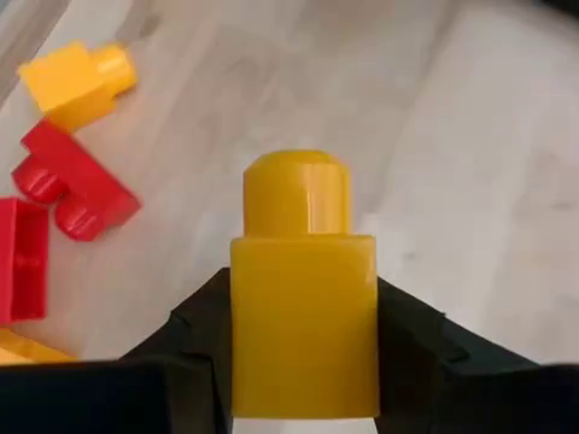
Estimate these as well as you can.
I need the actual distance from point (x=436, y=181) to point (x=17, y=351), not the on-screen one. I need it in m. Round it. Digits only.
0.27
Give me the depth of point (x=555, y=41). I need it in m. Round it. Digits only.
0.32
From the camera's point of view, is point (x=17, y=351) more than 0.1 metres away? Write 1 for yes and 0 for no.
1
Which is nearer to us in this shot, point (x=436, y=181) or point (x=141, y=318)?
point (x=141, y=318)
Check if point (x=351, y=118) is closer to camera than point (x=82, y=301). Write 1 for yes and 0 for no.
0
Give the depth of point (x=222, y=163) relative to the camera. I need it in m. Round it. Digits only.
0.25
